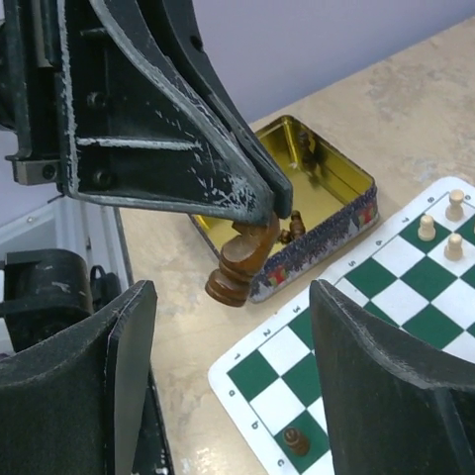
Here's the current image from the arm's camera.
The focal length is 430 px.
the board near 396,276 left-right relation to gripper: Right
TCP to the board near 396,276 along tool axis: 15.3 centimeters
